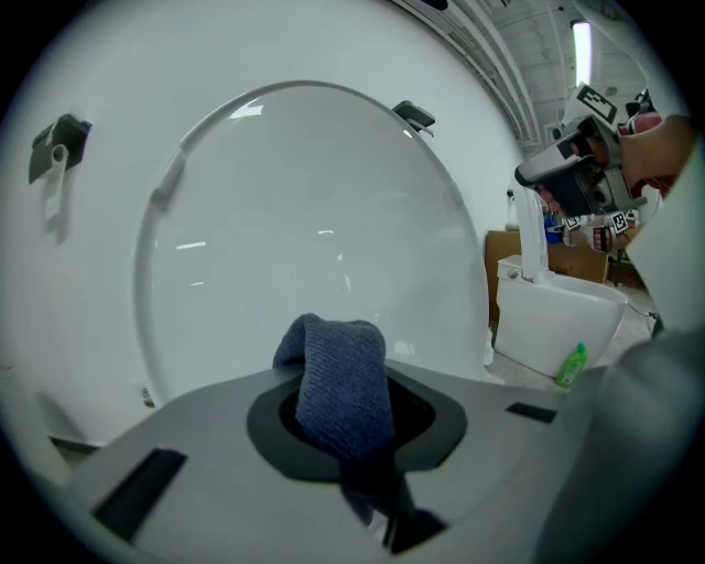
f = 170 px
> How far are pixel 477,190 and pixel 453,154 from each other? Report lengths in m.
0.338 m
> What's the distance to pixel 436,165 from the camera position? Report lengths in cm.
18.7 cm
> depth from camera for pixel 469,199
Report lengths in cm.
80.0 cm
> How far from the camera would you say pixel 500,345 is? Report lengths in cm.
69.6 cm
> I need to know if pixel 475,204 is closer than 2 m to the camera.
yes
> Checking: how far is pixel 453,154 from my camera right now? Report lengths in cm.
67.3 cm
